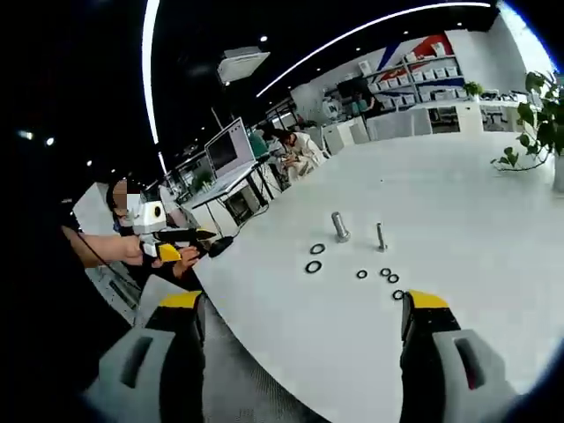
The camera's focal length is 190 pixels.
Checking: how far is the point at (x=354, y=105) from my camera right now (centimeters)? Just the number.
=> 328.5
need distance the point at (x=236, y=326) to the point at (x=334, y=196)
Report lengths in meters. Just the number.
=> 0.477
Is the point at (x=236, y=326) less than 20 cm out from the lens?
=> No.
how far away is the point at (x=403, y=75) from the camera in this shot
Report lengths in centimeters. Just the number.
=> 279.0
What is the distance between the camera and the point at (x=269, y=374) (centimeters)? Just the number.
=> 20.3
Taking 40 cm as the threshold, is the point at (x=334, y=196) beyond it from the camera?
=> Yes.
